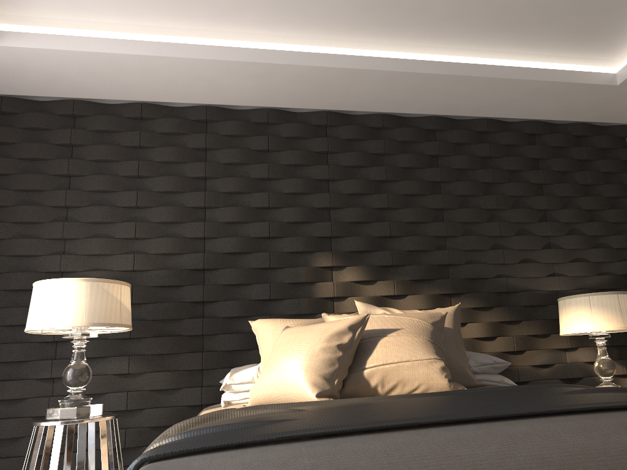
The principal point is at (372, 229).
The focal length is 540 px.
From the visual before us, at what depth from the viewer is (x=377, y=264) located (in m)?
3.56

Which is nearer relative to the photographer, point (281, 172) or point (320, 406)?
point (320, 406)

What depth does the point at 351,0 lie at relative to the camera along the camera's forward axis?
2.91 m

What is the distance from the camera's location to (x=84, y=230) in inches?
127

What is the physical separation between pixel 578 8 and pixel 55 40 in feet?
9.54

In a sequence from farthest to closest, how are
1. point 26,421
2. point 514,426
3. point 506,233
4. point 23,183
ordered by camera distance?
point 506,233 > point 23,183 > point 26,421 > point 514,426

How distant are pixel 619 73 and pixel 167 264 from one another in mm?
3195

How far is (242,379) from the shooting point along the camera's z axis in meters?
2.76

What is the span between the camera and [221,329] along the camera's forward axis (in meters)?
3.25

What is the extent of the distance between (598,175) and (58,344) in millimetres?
3806

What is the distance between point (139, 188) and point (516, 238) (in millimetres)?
2541

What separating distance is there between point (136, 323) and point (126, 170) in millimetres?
955

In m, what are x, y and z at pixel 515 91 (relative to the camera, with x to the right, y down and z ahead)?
(0.97, -0.93, 3.64)

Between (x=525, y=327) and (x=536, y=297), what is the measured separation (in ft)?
0.74

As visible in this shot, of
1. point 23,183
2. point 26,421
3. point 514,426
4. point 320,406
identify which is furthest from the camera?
point 23,183

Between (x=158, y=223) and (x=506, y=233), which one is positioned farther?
(x=506, y=233)

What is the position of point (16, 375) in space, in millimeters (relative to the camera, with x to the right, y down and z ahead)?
(-1967, 806, 2975)

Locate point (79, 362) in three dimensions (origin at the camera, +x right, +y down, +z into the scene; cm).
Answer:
(-140, 64, 257)

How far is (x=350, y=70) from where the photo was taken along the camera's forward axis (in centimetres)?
326

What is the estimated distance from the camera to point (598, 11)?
313cm

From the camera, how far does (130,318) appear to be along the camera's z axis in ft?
8.84

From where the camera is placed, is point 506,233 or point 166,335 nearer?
point 166,335

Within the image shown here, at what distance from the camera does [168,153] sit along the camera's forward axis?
11.2ft
